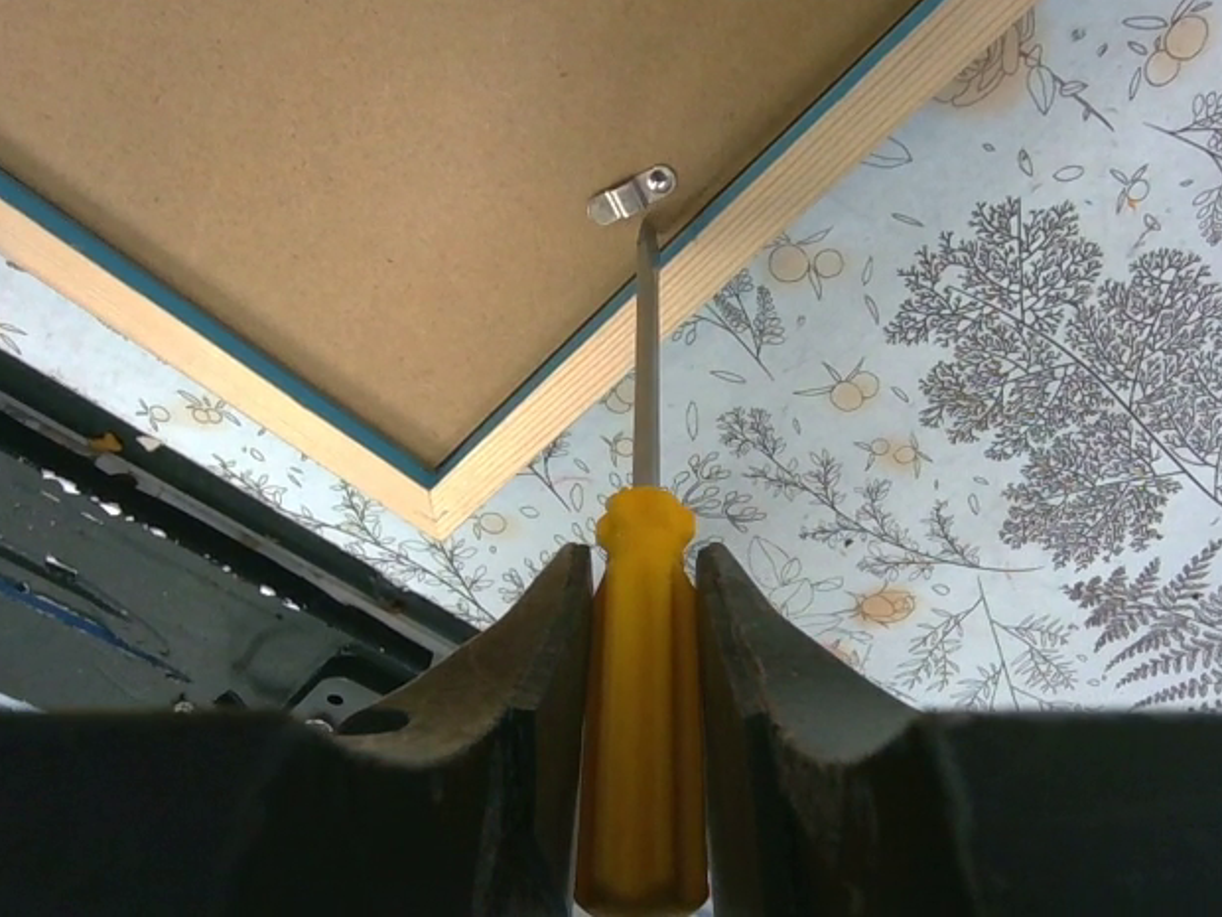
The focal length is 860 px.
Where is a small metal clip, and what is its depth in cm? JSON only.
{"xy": [613, 206], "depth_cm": 21.4}
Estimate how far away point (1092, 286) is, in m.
0.238
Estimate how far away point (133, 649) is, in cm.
31.9
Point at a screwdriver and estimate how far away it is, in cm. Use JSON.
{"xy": [643, 866], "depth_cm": 9.6}
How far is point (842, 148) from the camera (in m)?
0.198
